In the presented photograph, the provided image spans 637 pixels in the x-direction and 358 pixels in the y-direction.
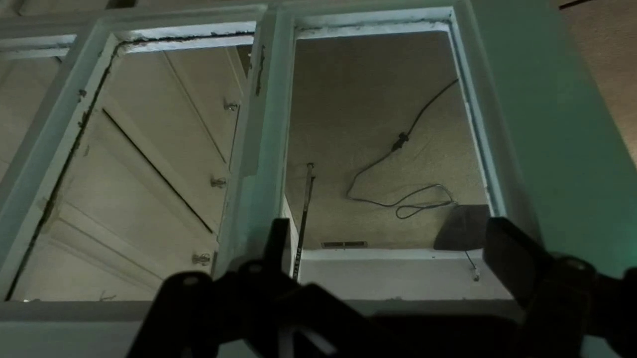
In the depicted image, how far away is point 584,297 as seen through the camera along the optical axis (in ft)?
0.304

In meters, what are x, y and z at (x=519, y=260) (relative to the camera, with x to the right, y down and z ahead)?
(0.072, 0.029, 0.133)

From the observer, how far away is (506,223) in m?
0.146

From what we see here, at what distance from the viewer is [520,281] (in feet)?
0.433

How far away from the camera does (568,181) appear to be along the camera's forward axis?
158 millimetres

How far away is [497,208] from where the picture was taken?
168 mm

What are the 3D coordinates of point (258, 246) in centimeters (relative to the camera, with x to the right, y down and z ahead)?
(-2.8, 2.9, 16.4)

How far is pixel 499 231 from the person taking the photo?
0.146 m

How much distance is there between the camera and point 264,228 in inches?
6.70

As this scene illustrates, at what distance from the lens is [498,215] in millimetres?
168

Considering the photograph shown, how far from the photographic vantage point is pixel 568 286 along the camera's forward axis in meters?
0.098
